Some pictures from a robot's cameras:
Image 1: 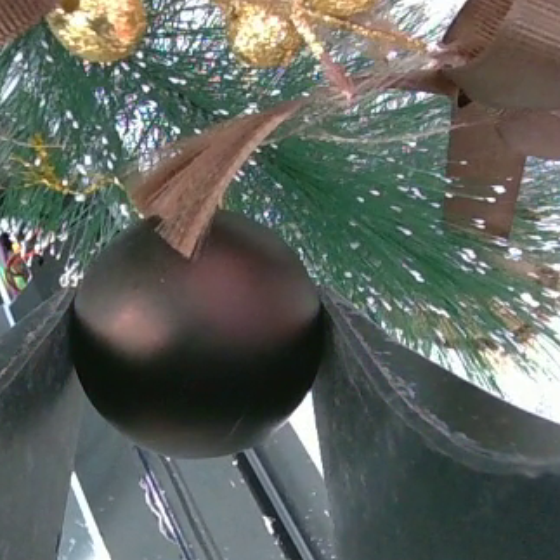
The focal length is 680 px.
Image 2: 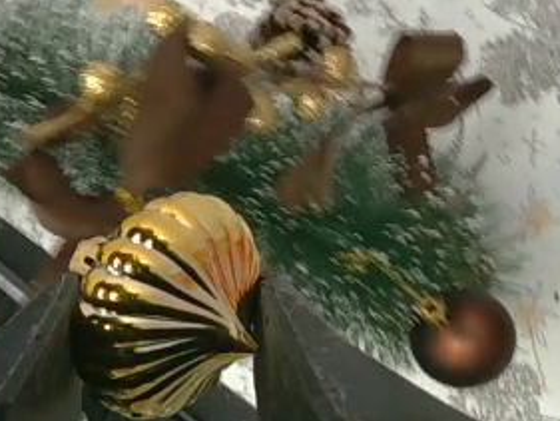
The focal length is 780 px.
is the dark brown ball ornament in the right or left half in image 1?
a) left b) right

a) left

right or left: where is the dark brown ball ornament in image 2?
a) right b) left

a) right

